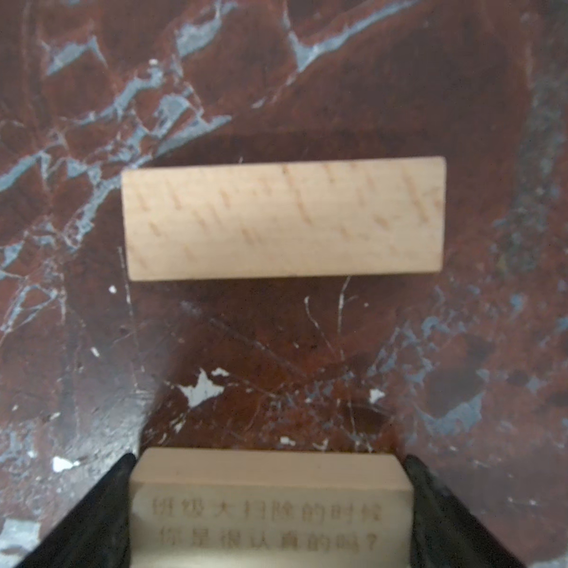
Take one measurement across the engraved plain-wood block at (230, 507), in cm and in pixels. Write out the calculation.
Real size ≈ 7.2 cm
Edges: (131, 507), (412, 507)
Apparent size = 412 - 131 = 281 px
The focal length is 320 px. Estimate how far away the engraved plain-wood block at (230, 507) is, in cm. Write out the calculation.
Depth = focal length * real size / apparent size = 320 * 7.2 / 281 = 8.2 cm
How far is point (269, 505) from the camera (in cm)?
8.2
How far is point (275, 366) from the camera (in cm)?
9.5
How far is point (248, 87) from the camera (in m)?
0.086
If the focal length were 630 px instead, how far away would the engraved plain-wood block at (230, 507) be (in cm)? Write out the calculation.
Depth = focal length * real size / apparent size = 630 * 7.2 / 281 = 16.1 cm
